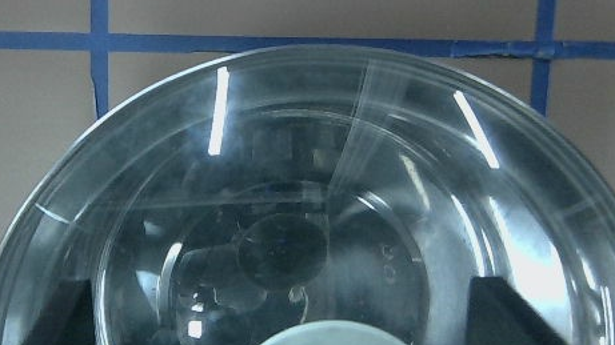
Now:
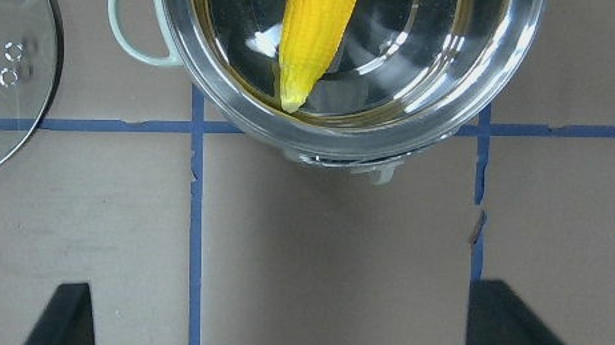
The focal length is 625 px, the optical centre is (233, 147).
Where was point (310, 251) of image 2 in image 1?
out of view
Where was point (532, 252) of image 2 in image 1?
out of view
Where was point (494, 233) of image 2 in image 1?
out of view
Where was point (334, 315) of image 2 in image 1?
out of view
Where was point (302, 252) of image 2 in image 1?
out of view
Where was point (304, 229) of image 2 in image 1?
out of view
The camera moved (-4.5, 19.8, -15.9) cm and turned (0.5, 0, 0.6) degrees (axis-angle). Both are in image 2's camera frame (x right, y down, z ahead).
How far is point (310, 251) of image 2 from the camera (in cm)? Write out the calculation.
In image 1: out of view, so can't triangulate
Depth by eye ≈ 52.7 cm
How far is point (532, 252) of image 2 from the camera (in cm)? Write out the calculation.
In image 1: out of view, so can't triangulate
Depth by eye ≈ 52.6 cm
